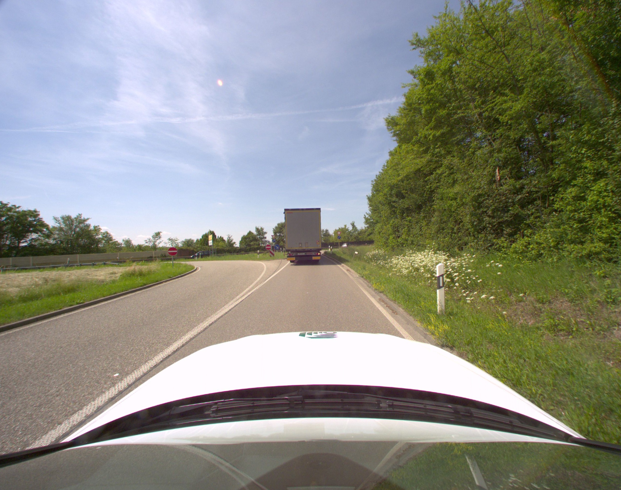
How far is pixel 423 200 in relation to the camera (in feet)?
45.1

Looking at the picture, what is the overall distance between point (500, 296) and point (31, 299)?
13.0 m

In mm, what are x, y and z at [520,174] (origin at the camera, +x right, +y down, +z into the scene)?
(8227, -2758, 9314)

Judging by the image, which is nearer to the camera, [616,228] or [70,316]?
[616,228]

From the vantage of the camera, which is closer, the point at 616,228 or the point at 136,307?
the point at 616,228

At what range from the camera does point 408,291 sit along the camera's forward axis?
6072 mm

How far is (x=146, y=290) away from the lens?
8662mm

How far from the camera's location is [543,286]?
495cm

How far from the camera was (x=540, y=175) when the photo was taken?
264 inches

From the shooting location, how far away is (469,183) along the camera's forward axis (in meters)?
8.71

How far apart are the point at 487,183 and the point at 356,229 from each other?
68.9 meters

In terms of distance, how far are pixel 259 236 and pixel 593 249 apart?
6664cm

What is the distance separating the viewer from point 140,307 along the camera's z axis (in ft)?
20.2

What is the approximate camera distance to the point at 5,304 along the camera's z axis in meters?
6.40

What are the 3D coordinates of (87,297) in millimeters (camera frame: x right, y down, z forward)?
(-6679, 1550, 6838)

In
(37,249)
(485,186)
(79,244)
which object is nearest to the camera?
(485,186)

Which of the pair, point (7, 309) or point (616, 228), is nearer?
point (616, 228)

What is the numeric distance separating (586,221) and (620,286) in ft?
5.69

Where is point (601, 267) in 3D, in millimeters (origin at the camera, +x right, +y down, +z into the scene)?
(5596, 465, 4529)

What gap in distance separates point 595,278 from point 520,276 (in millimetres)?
1410

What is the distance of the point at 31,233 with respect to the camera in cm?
3693

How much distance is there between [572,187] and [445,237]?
5619 millimetres

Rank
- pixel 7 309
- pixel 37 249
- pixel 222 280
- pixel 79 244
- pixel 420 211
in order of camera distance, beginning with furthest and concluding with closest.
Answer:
pixel 79 244 > pixel 37 249 > pixel 420 211 > pixel 222 280 > pixel 7 309
